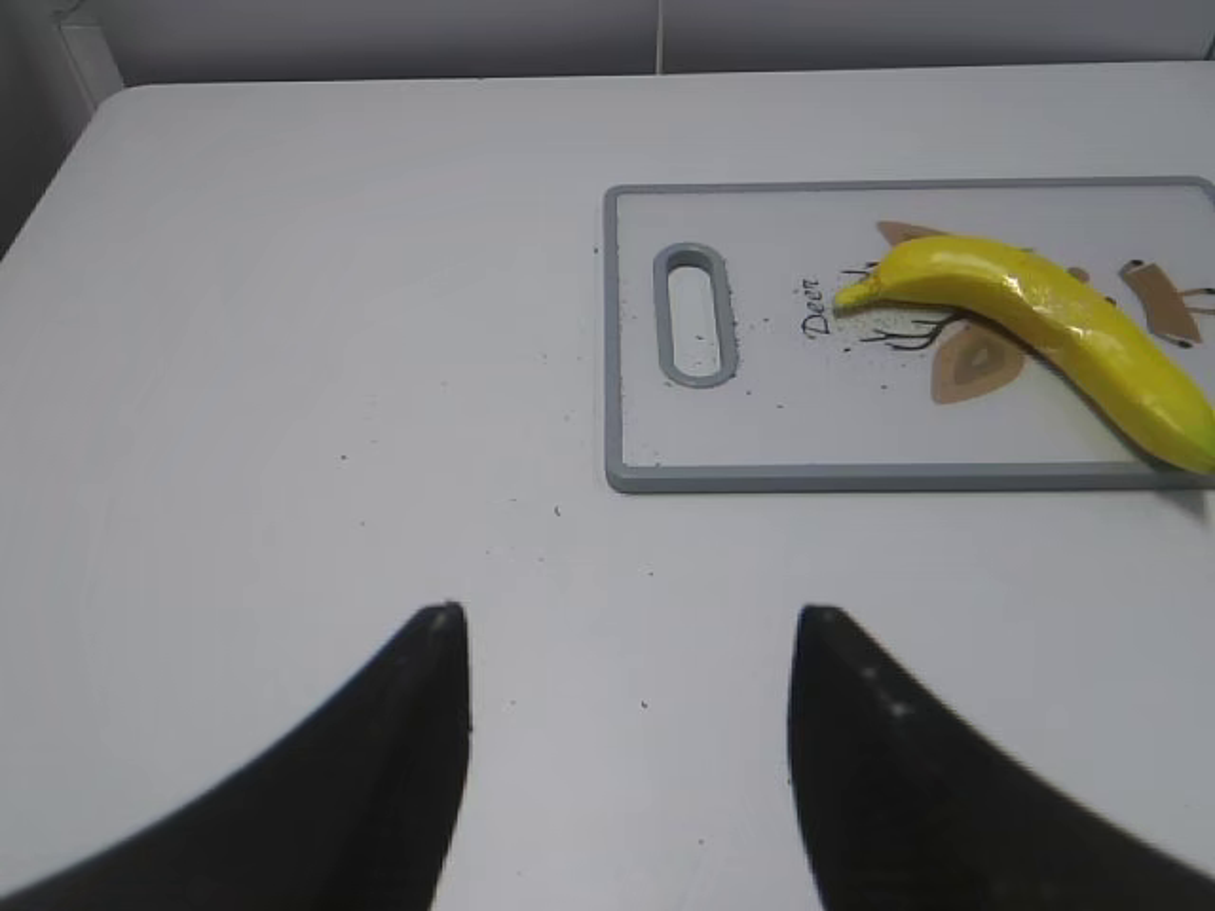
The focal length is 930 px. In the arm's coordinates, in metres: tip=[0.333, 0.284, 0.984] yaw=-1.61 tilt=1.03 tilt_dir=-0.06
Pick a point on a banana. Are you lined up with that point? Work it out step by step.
Banana: at (993, 279)
Where the gripper would land if lowered straight down: below the image
Offset right in the image ≈ 0.189 m
Offset up in the image ≈ 0.299 m
Image right, in the arm's axes = (cos(yaw), sin(yaw)) = (cos(-1.61), sin(-1.61)) = (-0.039, -0.999)
Image up, in the arm's axes = (-sin(yaw), cos(yaw)) = (0.999, -0.039)
Move = offset right × image right + offset up × image up = 0.189 × (-0.039, -0.999) + 0.299 × (0.999, -0.039) = (0.291, -0.200) m
Target = tip + move = (0.333, 0.284) + (0.291, -0.200) = (0.624, 0.084) m
Length of the move = √(0.291² + (-0.200)²) = 0.353 m
Lined up (within 0.02 m)? 0.353 ≥ 0.02, so no
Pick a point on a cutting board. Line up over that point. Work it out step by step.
Cutting board: at (741, 388)
Where the gripper would land if lowered straight down: below the image
Offset right in the image ≈ 0.066 m
Offset up in the image ≈ 0.253 m
Image right, in the arm's axes = (cos(yaw), sin(yaw)) = (cos(-1.61), sin(-1.61)) = (-0.039, -0.999)
Image up, in the arm's axes = (-sin(yaw), cos(yaw)) = (0.999, -0.039)
Move = offset right × image right + offset up × image up = 0.066 × (-0.039, -0.999) + 0.253 × (0.999, -0.039) = (0.250, -0.076) m
Target = tip + move = (0.333, 0.284) + (0.250, -0.076) = (0.583, 0.208) m
Length of the move = √(0.250² + (-0.076)²) = 0.261 m
Lined up before the move (within 0.02 m)? 0.261 ≥ 0.02, so no
